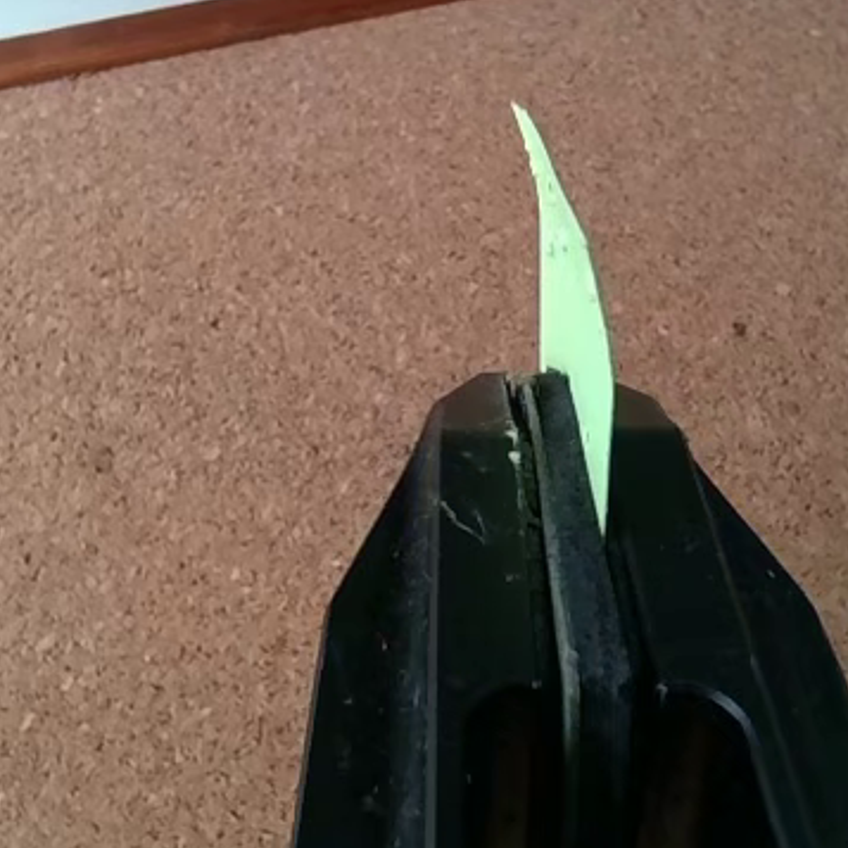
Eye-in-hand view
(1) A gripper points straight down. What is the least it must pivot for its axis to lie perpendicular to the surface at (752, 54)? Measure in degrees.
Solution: Approx. 3°.
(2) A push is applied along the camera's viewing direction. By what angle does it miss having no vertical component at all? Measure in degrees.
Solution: Approx. 62°.
